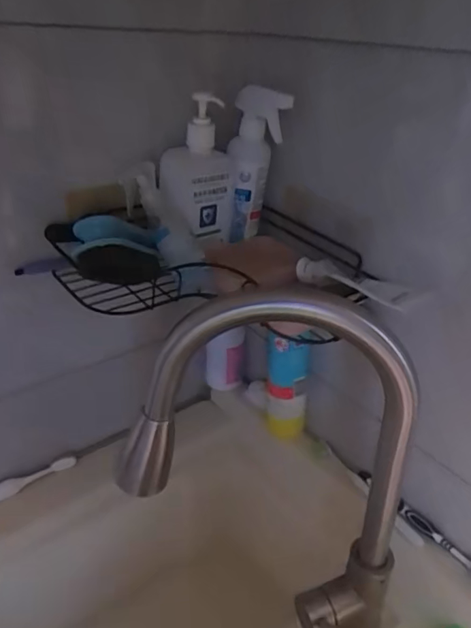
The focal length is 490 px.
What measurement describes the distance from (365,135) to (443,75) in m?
0.103

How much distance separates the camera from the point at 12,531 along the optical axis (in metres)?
0.621

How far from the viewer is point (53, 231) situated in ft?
1.758

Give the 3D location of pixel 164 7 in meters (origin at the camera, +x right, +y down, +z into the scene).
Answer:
(-0.070, -0.300, 0.479)

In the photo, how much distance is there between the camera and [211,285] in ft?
1.804

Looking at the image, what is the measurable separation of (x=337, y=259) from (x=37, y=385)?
1.312ft

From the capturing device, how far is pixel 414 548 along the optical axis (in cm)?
57.8

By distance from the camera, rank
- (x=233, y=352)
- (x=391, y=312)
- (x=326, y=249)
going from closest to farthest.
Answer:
(x=391, y=312), (x=326, y=249), (x=233, y=352)

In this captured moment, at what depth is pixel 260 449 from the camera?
712 mm

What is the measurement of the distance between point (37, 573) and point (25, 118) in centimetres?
57.0

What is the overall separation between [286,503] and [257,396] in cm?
16.7

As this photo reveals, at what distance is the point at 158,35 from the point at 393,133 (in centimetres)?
28.5

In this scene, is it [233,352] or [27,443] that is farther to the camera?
[233,352]

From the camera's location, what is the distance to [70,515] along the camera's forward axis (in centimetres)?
65.1

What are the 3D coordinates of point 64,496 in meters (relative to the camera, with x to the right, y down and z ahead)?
(-0.233, 0.248, 0.666)

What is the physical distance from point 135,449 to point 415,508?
36.7 cm

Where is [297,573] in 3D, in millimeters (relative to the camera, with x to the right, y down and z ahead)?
(83, 348, 655)

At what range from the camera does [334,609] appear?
0.507m

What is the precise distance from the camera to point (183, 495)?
690 millimetres

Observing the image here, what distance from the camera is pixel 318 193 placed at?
60.2 cm

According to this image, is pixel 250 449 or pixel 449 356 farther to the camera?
pixel 250 449

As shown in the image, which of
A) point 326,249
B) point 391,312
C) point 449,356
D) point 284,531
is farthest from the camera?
point 284,531

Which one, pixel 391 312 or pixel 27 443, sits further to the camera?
pixel 27 443
